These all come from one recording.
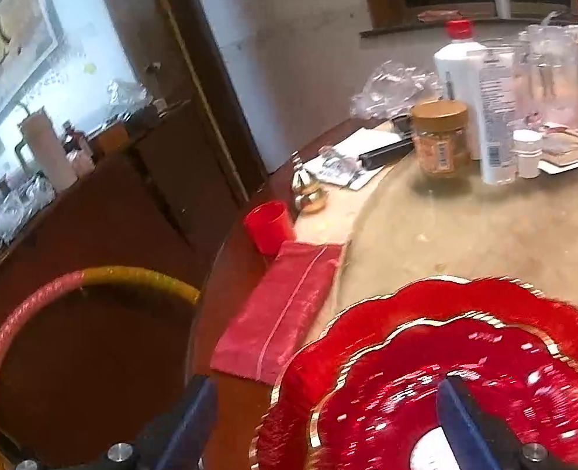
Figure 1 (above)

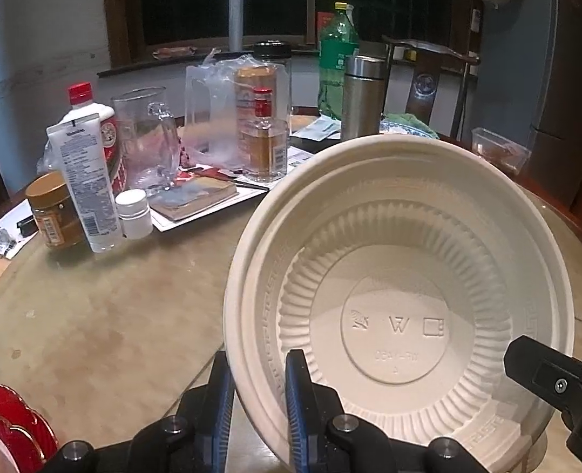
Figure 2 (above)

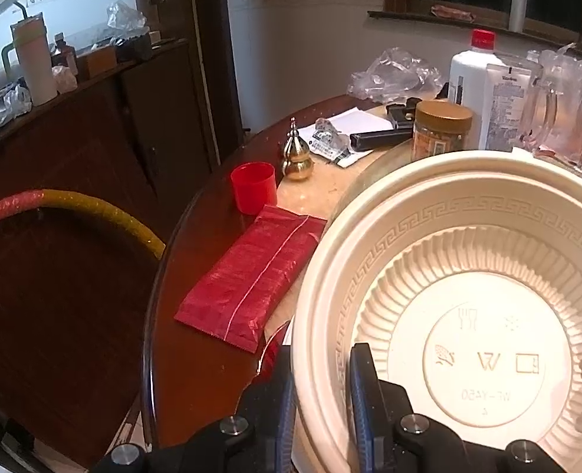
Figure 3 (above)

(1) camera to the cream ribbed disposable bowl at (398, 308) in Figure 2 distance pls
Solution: It's about 15.3 centimeters away.
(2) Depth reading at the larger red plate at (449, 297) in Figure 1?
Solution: About 20.5 centimeters from the camera.
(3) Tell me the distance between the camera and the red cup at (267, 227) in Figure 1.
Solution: 42.3 centimeters.
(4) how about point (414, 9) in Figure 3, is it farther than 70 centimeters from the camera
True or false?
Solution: True.
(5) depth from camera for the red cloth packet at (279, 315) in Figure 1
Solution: Maybe 32.4 centimeters.
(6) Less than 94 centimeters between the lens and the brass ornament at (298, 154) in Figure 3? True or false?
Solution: True.
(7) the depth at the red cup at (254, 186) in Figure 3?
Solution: Approximately 41.2 centimeters.
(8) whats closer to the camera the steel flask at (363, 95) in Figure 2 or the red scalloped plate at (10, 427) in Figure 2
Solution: The red scalloped plate, it seems.
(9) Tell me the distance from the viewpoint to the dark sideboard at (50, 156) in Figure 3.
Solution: Its depth is about 80.3 centimeters.
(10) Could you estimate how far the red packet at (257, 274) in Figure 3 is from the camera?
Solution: 33.1 centimeters or so.
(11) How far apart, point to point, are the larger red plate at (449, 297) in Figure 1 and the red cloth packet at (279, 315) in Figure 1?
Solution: It comes to 16.5 centimeters.
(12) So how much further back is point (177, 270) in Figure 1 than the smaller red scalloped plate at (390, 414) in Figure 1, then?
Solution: Roughly 101.3 centimeters.
